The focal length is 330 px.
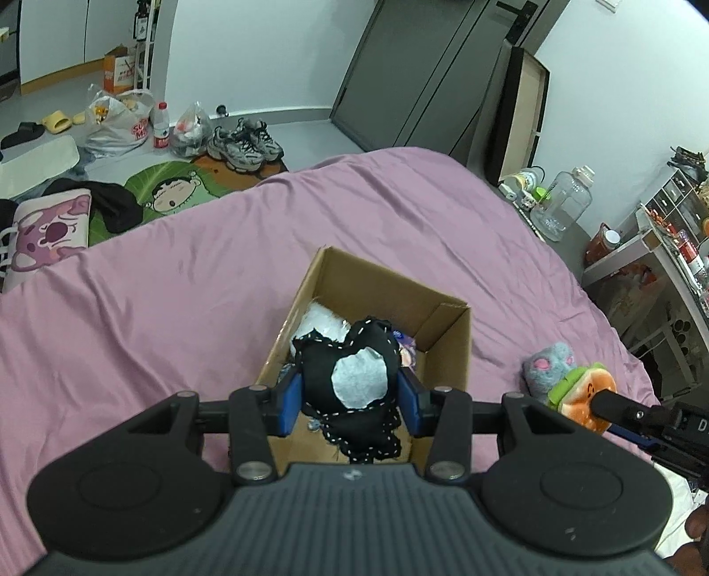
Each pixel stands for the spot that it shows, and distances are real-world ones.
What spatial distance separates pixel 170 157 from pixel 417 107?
1.01 m

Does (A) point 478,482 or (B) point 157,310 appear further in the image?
(B) point 157,310

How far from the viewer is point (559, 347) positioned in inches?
14.05

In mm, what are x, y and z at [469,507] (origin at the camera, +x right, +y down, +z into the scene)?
(21, 38, 48)

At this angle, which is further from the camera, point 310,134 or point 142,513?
point 310,134

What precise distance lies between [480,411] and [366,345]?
2.49 inches

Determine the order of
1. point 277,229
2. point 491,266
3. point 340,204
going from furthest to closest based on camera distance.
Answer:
point 491,266 > point 340,204 > point 277,229

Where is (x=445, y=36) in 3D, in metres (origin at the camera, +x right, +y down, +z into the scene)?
(0.375, -1.029, 0.972)

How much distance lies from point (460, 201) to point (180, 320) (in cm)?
51.8

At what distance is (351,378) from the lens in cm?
13.5

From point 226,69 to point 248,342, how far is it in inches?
47.37

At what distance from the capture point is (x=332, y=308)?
1.129ft

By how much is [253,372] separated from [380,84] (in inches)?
57.60

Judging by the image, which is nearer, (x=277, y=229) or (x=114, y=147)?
(x=277, y=229)

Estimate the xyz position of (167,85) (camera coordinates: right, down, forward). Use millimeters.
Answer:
(-664, -761, 877)

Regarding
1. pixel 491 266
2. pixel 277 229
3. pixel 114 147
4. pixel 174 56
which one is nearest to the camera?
pixel 277 229

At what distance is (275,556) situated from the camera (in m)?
0.04

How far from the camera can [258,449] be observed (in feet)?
0.22

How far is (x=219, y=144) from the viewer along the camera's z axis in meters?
1.04

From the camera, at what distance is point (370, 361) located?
13.9cm

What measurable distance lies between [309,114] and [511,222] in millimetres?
1258

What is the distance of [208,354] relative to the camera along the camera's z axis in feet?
0.93

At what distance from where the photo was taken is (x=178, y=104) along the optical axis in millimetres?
977
